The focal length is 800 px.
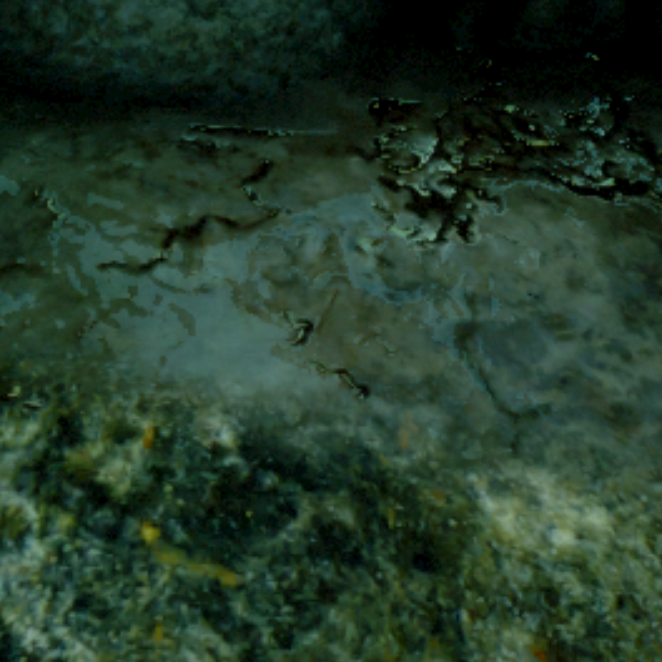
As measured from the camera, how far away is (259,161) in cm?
310

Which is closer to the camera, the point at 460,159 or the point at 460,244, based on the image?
the point at 460,244

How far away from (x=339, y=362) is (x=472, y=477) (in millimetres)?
491

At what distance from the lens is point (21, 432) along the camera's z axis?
7.52 ft

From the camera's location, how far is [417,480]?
96.5 inches

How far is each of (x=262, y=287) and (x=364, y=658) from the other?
1.13 metres

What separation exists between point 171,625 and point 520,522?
0.98 m

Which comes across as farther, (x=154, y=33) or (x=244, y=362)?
(x=154, y=33)

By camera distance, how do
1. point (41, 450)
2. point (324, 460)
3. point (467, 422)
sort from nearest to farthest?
1. point (41, 450)
2. point (324, 460)
3. point (467, 422)

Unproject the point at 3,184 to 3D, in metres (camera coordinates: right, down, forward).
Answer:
(-1.24, -0.55, 2.83)

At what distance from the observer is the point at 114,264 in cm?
267

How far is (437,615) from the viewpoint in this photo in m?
2.25

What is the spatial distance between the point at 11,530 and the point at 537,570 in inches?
54.8

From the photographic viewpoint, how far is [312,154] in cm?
315

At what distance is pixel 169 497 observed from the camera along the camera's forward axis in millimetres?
2265

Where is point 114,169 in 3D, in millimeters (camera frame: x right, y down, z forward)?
(-830, -623, 2940)

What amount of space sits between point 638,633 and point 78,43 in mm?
2683

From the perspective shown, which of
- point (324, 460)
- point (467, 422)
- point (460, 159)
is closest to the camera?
point (324, 460)

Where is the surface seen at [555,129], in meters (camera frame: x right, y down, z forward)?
(0.88, -0.85, 3.46)

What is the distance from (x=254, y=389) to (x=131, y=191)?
0.92 m

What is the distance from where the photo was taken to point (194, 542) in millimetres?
2212

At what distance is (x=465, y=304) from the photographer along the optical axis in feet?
9.14

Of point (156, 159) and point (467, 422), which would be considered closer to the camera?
point (467, 422)
